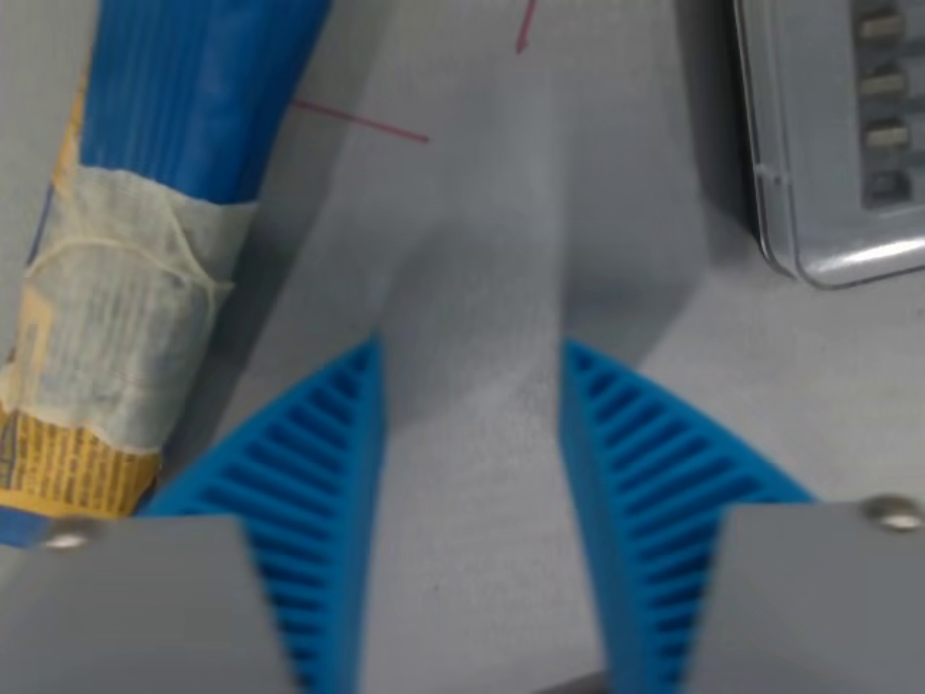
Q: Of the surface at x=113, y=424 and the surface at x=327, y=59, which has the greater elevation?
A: the surface at x=113, y=424
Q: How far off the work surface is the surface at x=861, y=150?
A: 0.6 inches
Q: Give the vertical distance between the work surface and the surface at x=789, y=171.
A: 0.7 inches
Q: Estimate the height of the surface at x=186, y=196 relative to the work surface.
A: 1.3 inches
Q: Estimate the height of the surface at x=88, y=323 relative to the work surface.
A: 1.2 inches
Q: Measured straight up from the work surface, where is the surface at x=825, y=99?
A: 0.6 inches
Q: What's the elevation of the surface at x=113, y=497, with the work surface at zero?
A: 1.2 inches
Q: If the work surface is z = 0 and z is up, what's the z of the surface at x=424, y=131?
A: 0.0 inches
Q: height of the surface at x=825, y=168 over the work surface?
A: 0.7 inches
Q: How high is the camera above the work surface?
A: 7.1 inches
